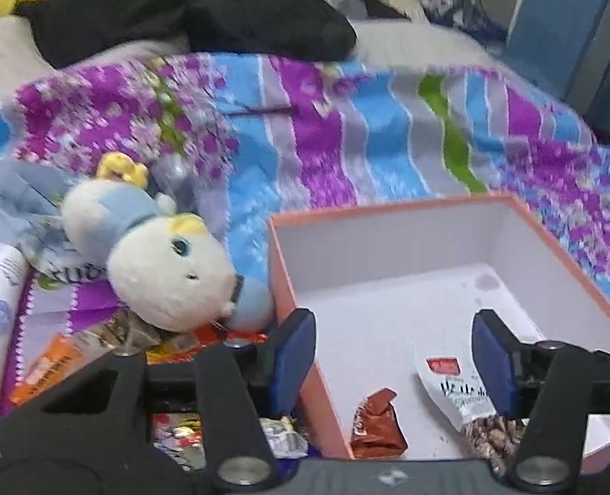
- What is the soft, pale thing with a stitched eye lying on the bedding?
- It is a plush toy.
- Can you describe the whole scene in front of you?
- My black and blue gripper is over a bed covered in colourful striped and floral fabric. An open white box with an orange-pink rim holds a couple of packets. To its left are a pale plush toy and a jumble of colourful packages.
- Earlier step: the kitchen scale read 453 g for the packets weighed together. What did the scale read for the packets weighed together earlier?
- 453 g
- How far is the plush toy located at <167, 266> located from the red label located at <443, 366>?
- 29.3 cm
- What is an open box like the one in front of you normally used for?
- Holding and storing things
